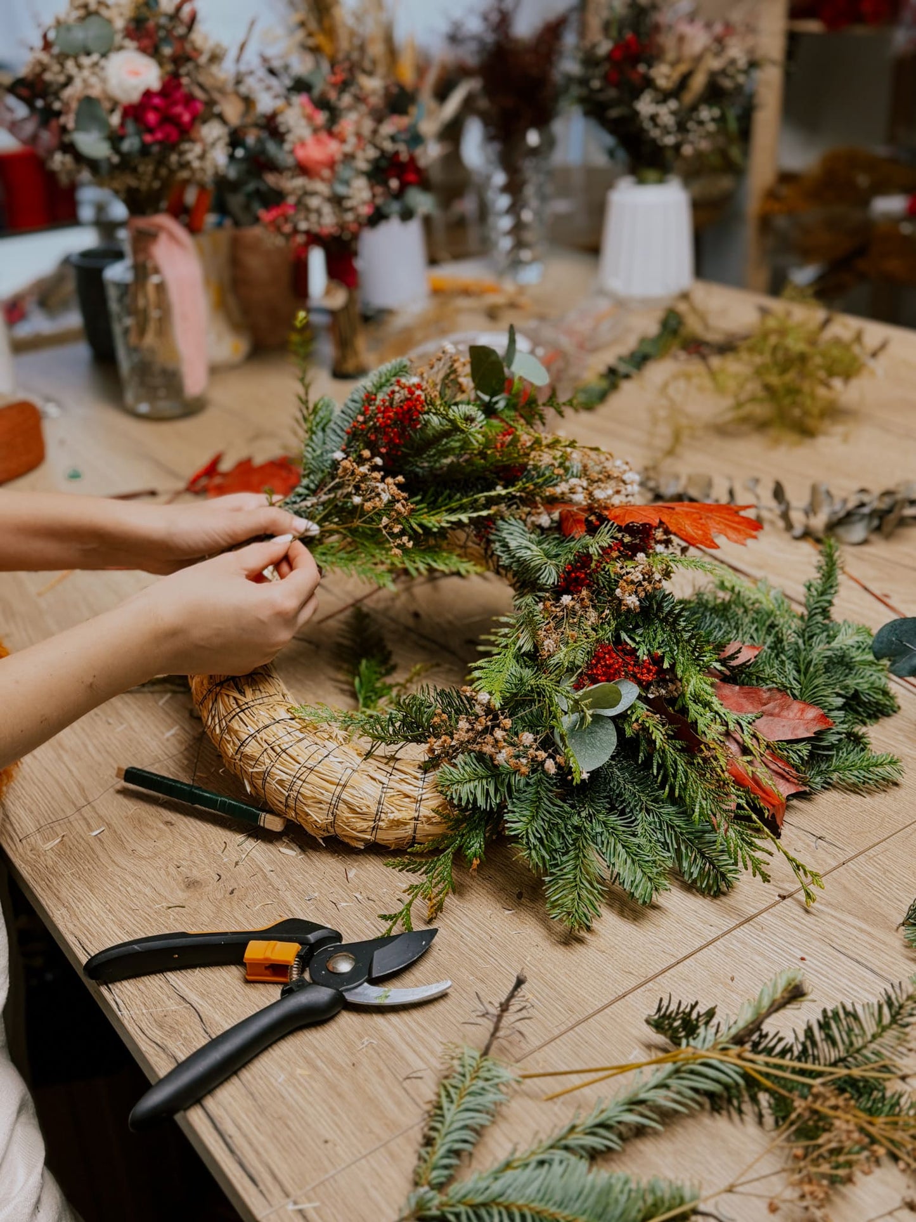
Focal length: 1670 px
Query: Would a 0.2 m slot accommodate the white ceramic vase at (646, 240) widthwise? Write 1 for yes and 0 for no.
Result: 1
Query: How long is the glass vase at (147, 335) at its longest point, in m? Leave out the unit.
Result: 0.18
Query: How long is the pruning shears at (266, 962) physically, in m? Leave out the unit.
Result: 0.19
